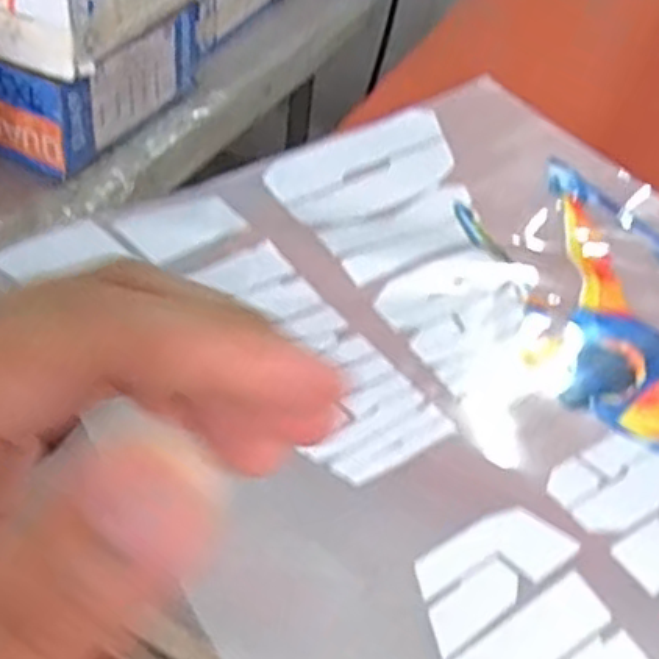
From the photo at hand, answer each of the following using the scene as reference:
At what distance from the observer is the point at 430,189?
1.310 ft

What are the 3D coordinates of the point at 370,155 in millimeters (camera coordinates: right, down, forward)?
(19, -82, 415)

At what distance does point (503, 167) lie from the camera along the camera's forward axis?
1.358ft

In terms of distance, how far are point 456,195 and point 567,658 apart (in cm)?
20.7

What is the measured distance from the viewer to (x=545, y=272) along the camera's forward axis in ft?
1.204

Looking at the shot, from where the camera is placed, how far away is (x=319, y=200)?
1.266ft

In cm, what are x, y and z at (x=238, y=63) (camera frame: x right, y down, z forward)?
(-8.0, -23.3, 76.3)

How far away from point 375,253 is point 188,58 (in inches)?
15.36

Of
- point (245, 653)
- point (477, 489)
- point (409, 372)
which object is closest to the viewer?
point (245, 653)

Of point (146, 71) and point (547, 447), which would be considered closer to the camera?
point (547, 447)

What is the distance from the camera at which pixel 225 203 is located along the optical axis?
381 millimetres

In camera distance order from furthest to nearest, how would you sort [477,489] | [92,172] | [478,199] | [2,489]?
[92,172] > [478,199] > [477,489] > [2,489]

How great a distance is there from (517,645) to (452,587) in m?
0.024

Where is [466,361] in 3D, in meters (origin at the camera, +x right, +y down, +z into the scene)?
(0.049, 0.011, 0.325)

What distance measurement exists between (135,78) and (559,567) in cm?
47.6

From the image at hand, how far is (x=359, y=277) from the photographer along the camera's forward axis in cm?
35.2

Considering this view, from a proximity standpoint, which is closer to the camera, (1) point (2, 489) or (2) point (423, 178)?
(1) point (2, 489)

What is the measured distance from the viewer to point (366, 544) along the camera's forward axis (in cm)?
27.7

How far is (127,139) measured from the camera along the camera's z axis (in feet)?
2.118

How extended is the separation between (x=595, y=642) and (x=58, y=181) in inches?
18.68

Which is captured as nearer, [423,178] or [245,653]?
[245,653]

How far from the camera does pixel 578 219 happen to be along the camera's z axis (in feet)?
1.287

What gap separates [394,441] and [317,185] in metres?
0.143
